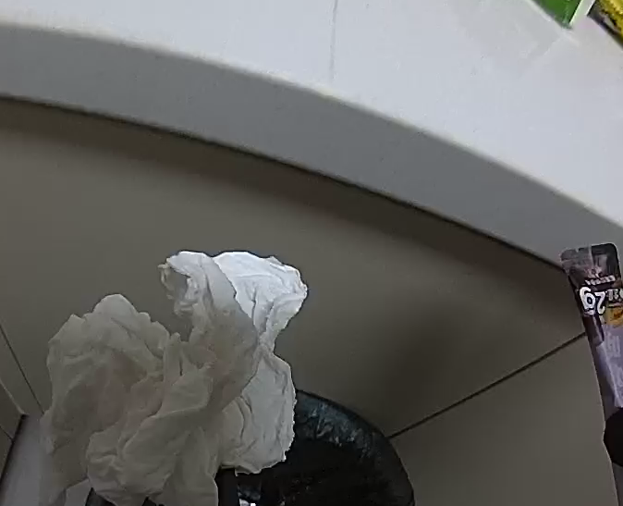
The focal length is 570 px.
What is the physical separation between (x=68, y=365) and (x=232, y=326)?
32 millimetres

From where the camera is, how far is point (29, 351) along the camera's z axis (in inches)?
19.37

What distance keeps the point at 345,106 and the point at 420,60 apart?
0.048 meters

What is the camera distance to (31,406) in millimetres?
687

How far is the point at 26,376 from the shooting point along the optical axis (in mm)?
566

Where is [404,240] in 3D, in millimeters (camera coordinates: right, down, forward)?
(45, -7, 276)

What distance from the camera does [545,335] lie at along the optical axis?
12.93 inches

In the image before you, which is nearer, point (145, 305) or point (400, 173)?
point (400, 173)

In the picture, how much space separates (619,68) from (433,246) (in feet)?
0.546

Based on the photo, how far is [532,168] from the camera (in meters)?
0.203

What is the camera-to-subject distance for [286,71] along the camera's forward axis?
18.4 centimetres

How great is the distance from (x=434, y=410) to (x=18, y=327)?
367 mm

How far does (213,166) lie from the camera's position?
250 millimetres

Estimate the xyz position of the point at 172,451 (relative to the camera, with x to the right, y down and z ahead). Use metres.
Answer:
(-0.024, 0.035, 0.093)

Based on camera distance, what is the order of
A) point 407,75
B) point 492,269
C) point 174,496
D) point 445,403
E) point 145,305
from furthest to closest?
point 445,403, point 145,305, point 492,269, point 407,75, point 174,496

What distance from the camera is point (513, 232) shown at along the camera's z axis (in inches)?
8.90

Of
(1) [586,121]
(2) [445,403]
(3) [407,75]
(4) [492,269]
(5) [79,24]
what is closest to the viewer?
(5) [79,24]

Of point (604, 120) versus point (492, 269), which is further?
point (492, 269)

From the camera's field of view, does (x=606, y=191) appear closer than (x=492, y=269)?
Yes

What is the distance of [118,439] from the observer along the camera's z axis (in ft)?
0.306

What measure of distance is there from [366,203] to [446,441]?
0.356m

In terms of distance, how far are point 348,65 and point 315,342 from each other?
0.756 feet

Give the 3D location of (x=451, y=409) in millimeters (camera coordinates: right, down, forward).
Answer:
(119, 123, 449)
